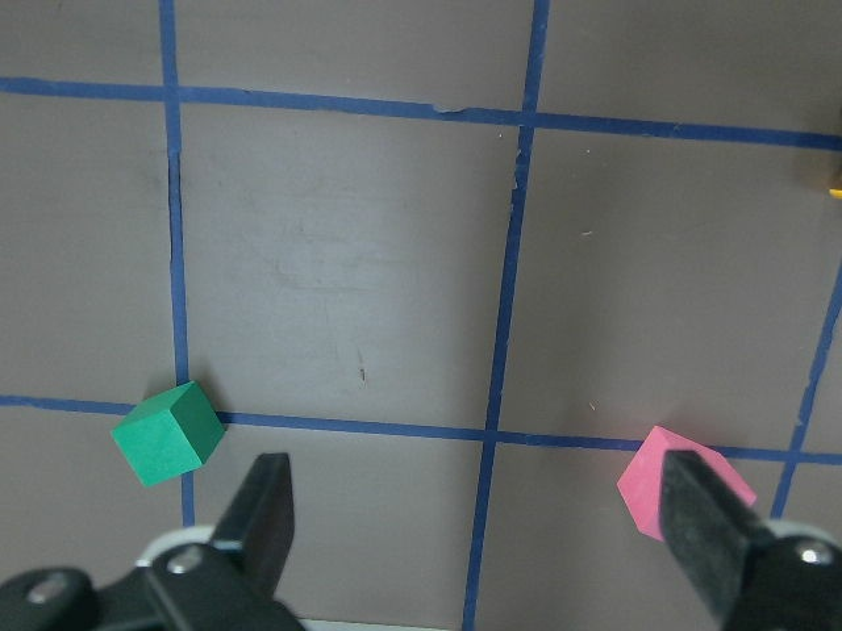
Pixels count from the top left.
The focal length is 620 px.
- Say left or right: where is the green cube at pixel (167, 437) relative to the gripper in the picture?
= left
- Reply with right or left: which side of the pink cube at pixel (638, 485) is the green cube at pixel (167, 437) on in the image?
= left
- If the gripper were moved 20 cm forward, would its fingertips stop short of the green cube at pixel (167, 437)? Answer yes or no.
= Yes
